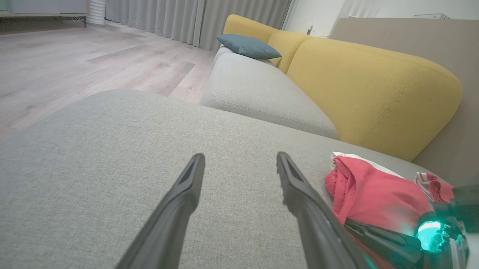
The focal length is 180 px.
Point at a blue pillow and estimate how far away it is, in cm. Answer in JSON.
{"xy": [246, 45], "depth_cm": 160.1}
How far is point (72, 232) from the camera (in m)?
0.16
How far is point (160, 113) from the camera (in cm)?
36.3
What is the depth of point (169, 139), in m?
0.29
